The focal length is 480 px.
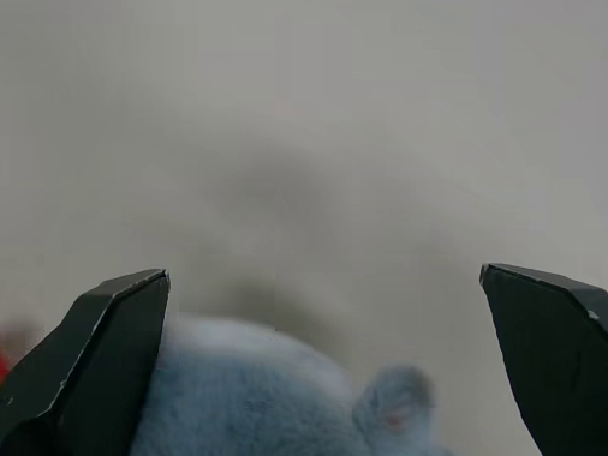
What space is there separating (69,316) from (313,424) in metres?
0.05

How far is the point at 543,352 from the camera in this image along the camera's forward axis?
0.08 meters

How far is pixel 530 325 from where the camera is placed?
8.7 cm

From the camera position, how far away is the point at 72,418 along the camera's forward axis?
58 millimetres

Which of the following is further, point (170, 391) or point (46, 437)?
point (170, 391)

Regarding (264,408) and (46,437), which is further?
(264,408)

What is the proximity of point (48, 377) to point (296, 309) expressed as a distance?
0.10m

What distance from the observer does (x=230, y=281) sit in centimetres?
14.7

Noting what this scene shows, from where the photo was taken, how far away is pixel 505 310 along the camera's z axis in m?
0.10

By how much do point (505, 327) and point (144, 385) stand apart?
0.226ft

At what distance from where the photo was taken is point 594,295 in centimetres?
7.7

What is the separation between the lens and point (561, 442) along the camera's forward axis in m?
0.08

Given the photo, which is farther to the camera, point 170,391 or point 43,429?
point 170,391

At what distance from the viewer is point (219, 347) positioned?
0.09 m

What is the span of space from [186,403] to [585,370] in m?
0.06

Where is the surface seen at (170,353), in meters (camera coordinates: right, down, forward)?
(-0.026, 0.024, 0.089)

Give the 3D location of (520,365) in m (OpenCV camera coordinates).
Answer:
(0.040, 0.025, 0.090)

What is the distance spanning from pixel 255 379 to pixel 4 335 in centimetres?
8.0

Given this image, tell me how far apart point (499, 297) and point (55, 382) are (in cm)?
8.2

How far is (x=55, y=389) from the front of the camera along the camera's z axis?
2.25 inches

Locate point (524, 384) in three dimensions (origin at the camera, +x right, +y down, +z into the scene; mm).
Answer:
(40, 28, 88)
